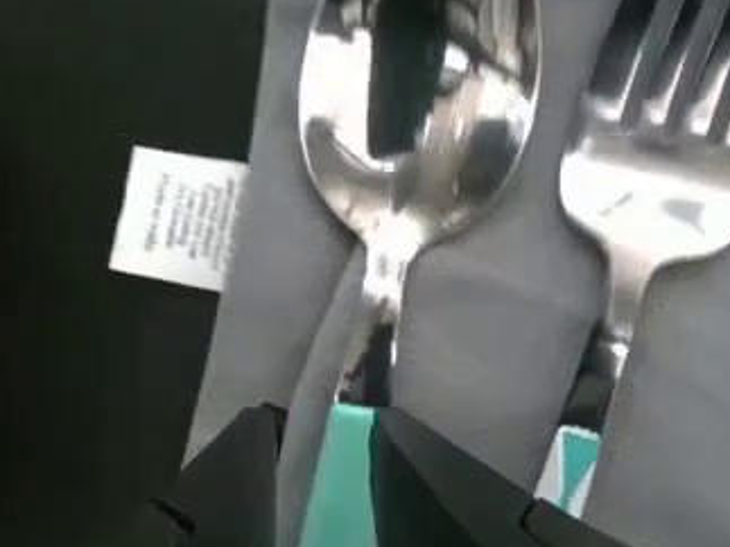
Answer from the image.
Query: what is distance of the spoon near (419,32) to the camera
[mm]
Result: Close to 126mm.
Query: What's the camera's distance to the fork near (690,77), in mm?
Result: It's 120mm away.
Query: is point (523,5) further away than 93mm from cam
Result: yes
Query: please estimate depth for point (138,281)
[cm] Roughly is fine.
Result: 14cm, roughly.
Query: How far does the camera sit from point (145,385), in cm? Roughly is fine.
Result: Around 14cm.
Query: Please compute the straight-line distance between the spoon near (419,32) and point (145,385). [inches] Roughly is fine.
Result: It comes to 3in.
